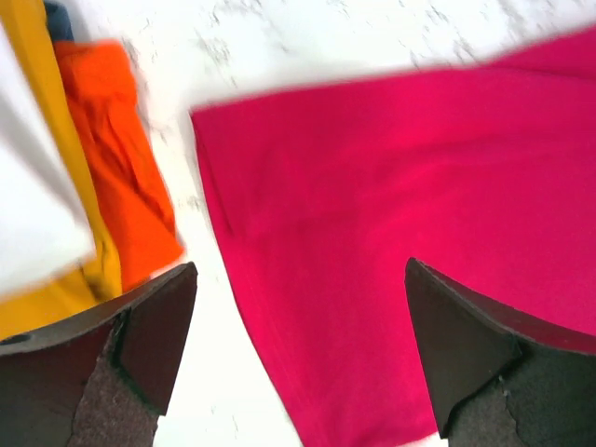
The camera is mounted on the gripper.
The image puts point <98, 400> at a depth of 8 cm.
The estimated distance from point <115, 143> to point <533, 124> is 34 cm.
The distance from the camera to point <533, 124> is 31 cm.
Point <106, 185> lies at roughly 25 cm from the camera.
